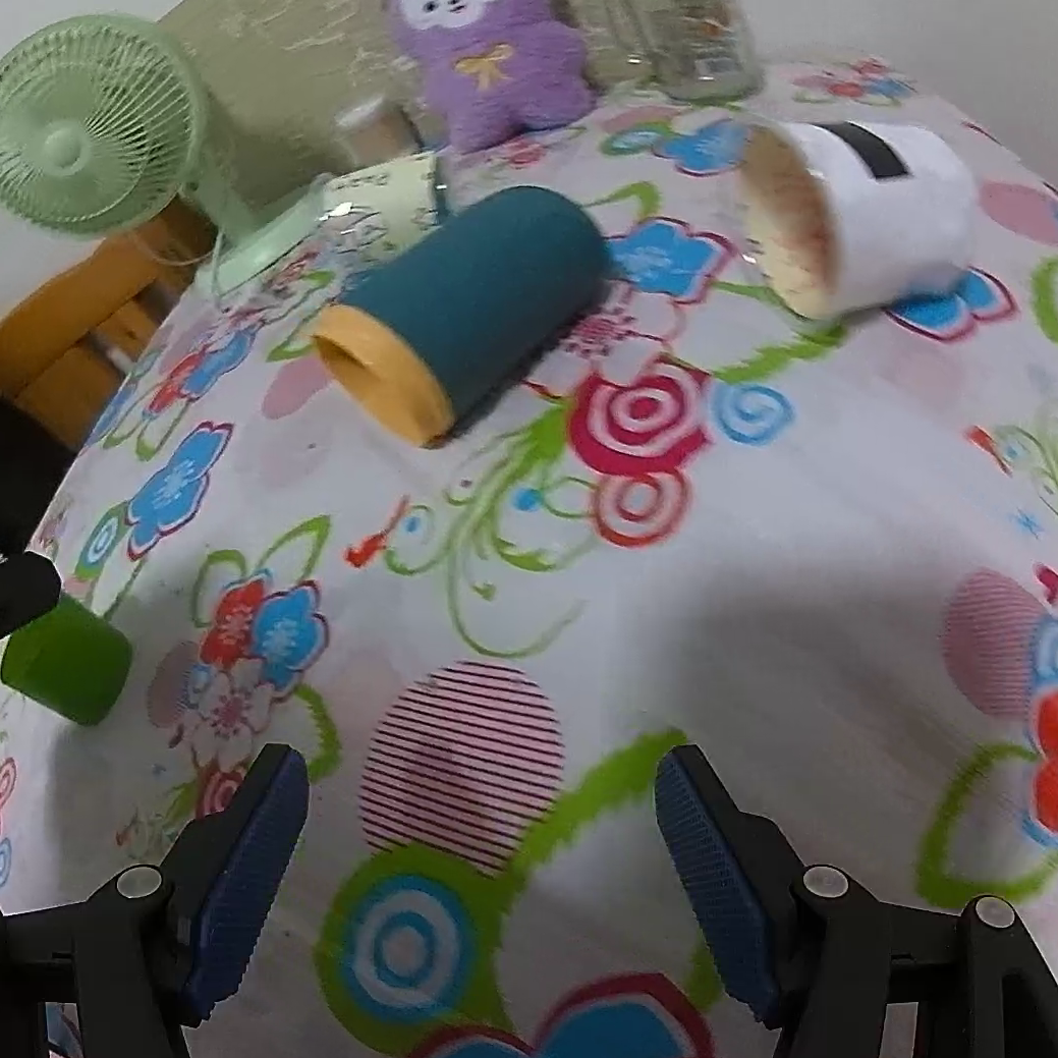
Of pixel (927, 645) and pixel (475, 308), pixel (475, 308) is higher.
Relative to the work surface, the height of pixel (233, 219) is five centimetres.
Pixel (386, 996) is zero centimetres above the work surface.
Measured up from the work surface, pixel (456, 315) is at four centimetres.
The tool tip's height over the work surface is two centimetres.
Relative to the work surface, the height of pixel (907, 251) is three centimetres.
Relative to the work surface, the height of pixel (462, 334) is three centimetres.
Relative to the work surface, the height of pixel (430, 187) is four centimetres.
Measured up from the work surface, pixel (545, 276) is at three centimetres.
